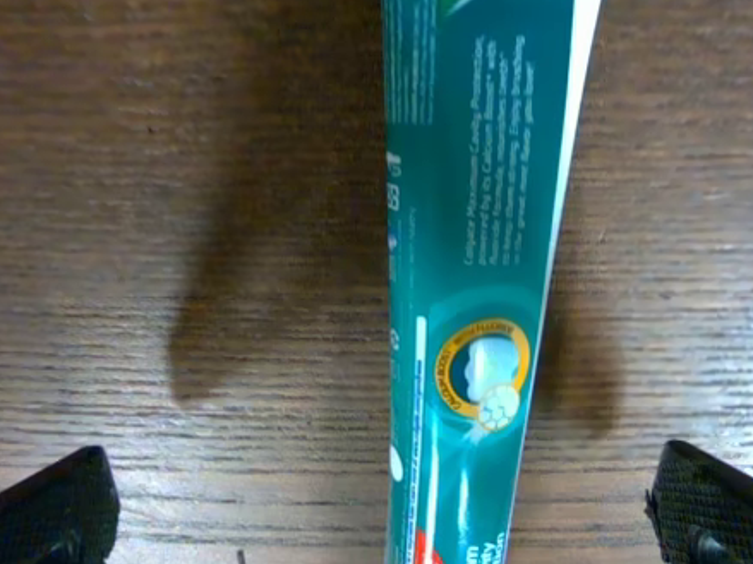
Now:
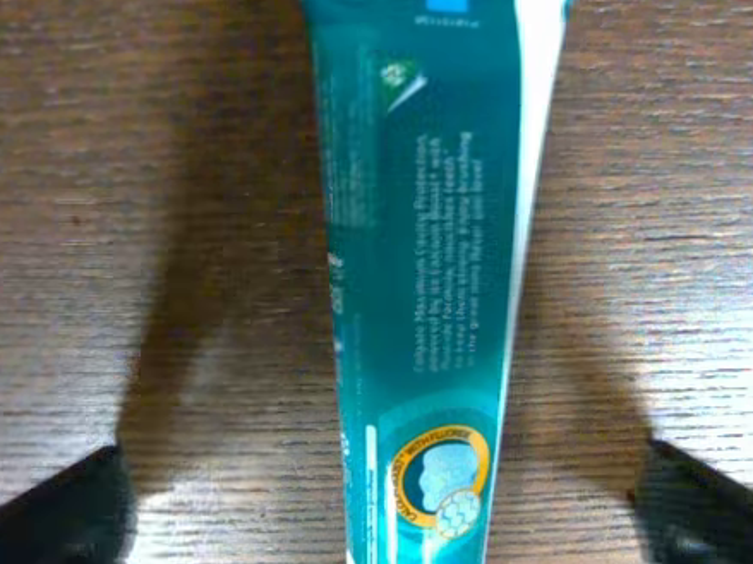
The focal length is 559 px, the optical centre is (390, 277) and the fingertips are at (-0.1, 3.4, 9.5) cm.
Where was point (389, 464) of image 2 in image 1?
[437, 354]
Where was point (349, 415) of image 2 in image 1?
[400, 309]
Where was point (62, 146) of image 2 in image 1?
[141, 58]
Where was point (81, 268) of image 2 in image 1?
[152, 176]
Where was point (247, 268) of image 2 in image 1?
[305, 179]
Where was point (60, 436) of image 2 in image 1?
[126, 338]
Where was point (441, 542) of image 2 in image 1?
[482, 433]
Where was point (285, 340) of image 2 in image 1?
[338, 250]
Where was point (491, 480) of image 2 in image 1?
[529, 383]
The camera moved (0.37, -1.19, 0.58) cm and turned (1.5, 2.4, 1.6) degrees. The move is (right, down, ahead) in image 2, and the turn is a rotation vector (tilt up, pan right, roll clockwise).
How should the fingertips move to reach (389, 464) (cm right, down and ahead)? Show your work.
Match in image 1: (437, 354)
Lens distortion: small
Corrected for the turn = (437, 354) rotated by (-1.5, -2.4, -1.6) degrees = (416, 368)
Disparity in y = 368 - 464 = -96 px
Pixels from centre = 368 - 277 = 91 px
Depth = (focal length × move down - pixels from centre × move ahead) / disparity = (559 × (-1.19) - 91 × 0.58) / (-96) = (-665.21 - 52.78) / (-96) = -717.99 / (-96) = 7.5 cm
Right of the camera = (x - centre x) × depth / focal length = (389 - 390) × 7.5 / 559 = 0.0 cm
Down from the camera = (y - centre y) × depth / focal length = (464 - 277) × 7.5 / 559 = 2.5 cm
Offset = (right, down, depth) - fingertips = (0.0, 2.5, 7.5) - (-0.1, 3.4, 9.5) = (0.1, -0.9, -2.0) cm
If I closed now, would that point be between the fingertips? maybe
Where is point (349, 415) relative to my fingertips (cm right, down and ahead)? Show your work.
Match in image 1: (400, 309)
Lens distortion: small
Corrected for the turn = (400, 309) rotated by (-1.5, -2.4, -1.6) degrees = (378, 324)
Disparity in y = 324 - 415 = -91 px
Pixels from centre = 324 - 277 = 47 px
Depth = (focal length × move down - pixels from centre × move ahead) / disparity = (559 × (-1.19) - 47 × 0.58) / (-91) = (-665.21 - 27.26) / (-91) = -692.47 / (-91) = 7.6 cm
Right of the camera = (x - centre x) × depth / focal length = (349 - 390) × 7.6 / 559 = -0.6 cm
Down from the camera = (y - centre y) × depth / focal length = (415 - 277) × 7.6 / 559 = 1.9 cm
Offset = (right, down, depth) - fingertips = (-0.6, 1.9, 7.6) - (-0.1, 3.4, 9.5) = (-0.5, -1.5, -1.9) cm
If I closed now, would that point be between the fingertips? no
